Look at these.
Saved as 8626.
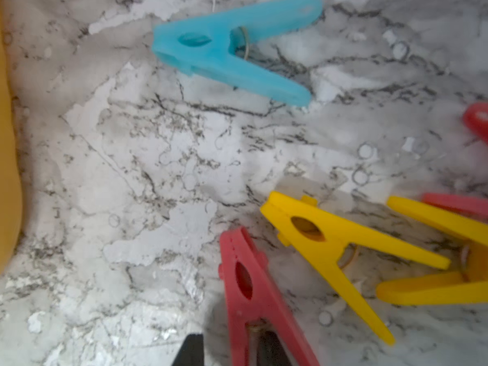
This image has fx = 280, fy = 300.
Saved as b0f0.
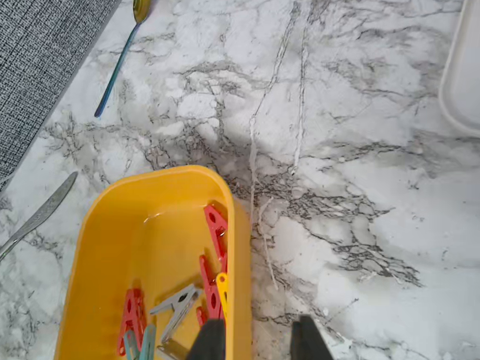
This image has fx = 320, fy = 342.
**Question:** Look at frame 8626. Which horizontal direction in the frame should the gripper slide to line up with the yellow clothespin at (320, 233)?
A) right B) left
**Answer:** A)

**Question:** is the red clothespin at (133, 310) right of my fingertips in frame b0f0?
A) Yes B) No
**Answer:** B)

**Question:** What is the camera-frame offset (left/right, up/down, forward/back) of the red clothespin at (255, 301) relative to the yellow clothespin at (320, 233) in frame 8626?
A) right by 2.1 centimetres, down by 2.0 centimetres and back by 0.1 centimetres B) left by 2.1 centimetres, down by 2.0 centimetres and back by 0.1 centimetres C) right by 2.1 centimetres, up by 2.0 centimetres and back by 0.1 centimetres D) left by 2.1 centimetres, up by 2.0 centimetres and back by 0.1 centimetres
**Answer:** B)

